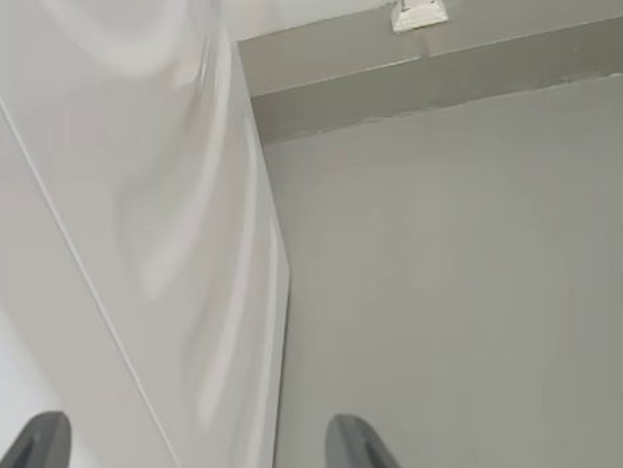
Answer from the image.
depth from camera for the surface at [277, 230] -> 0.699 m, roughly.
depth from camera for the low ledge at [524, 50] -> 0.973 m, roughly.
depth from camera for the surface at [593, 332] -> 0.604 m, roughly.
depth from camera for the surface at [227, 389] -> 0.410 m, roughly.
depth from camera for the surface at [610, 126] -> 0.897 m, roughly.
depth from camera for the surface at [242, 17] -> 1.158 m, roughly.
